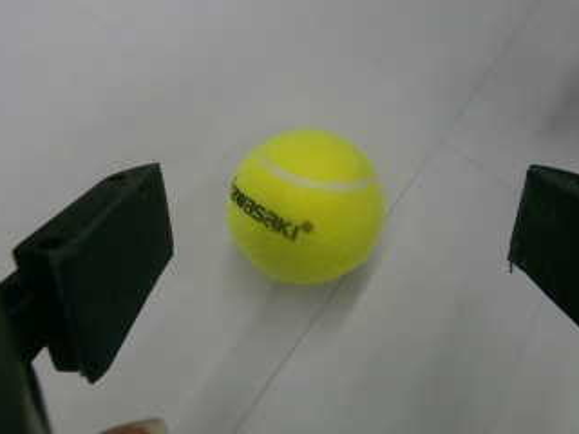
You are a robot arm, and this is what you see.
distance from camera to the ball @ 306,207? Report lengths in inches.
5.6

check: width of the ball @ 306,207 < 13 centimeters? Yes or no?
Yes

